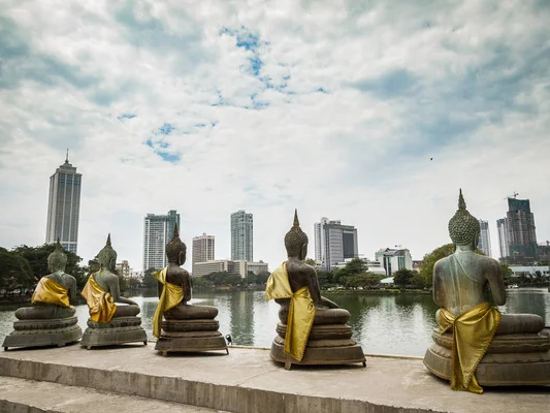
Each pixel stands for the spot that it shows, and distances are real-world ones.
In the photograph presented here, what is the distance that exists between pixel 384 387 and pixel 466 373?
0.90m

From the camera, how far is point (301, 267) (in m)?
6.32

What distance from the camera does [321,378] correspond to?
206 inches

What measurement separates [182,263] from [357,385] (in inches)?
176

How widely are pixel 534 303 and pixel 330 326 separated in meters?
43.6

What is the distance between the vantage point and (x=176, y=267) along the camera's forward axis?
7.83 metres

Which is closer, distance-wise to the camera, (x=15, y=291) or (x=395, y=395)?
(x=395, y=395)

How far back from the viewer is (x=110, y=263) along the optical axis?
9.33m

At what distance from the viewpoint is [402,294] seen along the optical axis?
63860mm

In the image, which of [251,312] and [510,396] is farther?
[251,312]

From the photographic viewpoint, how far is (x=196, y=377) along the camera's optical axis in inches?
213

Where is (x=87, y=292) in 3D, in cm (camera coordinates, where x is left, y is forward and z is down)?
(388, 869, 179)

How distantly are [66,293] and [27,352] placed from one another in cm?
132

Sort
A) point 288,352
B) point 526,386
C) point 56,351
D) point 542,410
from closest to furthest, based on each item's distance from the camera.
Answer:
point 542,410
point 526,386
point 288,352
point 56,351

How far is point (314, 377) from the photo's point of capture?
5319mm

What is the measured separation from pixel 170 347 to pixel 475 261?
16.7 ft

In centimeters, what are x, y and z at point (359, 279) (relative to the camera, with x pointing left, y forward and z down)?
(-1568, 7641, 1350)

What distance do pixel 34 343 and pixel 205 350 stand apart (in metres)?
3.76

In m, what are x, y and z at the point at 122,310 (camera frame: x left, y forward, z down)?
(3.12, 8.60, 2.13)

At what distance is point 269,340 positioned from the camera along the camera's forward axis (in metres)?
23.7

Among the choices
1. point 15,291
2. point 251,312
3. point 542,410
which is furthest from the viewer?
point 15,291

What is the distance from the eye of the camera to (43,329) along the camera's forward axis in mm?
8580
